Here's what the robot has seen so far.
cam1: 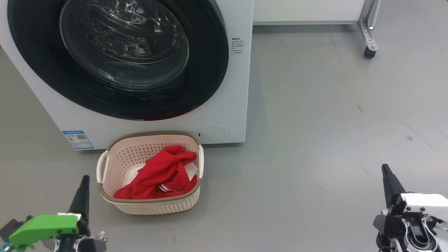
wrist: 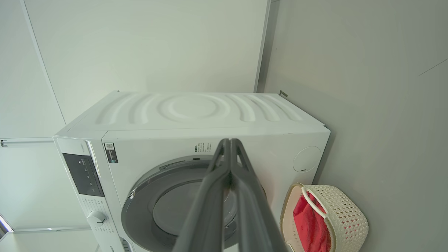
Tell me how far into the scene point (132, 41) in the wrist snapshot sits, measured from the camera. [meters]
Close to 0.876 m.
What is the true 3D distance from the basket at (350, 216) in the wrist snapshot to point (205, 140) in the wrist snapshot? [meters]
Looks like 0.412 m.
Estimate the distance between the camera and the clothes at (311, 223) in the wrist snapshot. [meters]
Estimated at 0.497 m.
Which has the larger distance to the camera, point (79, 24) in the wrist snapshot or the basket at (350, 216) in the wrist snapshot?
Point (79, 24) in the wrist snapshot is farther.
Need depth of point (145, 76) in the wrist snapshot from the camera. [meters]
It's 0.958 m away.
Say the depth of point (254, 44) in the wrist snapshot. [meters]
Maybe 1.000 m.
